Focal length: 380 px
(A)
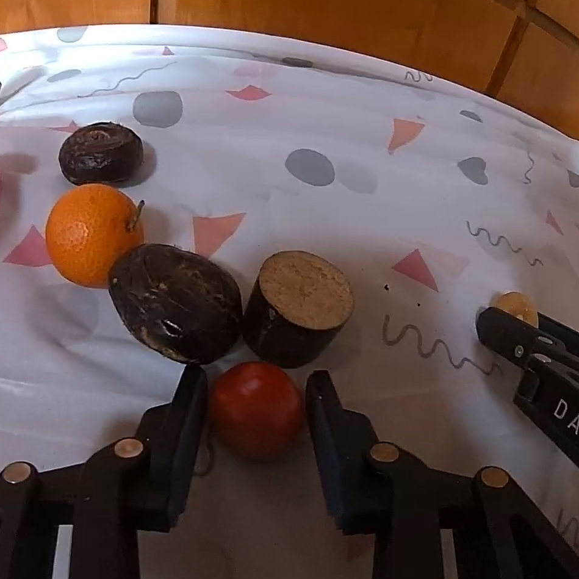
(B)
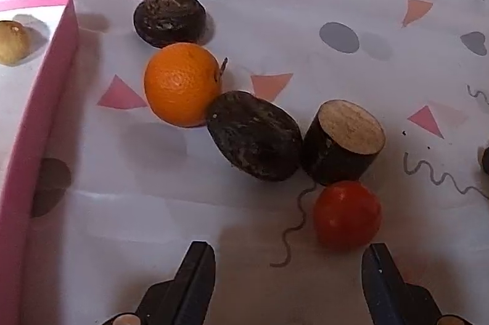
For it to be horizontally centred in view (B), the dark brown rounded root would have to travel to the left.
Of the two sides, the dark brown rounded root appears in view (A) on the left.
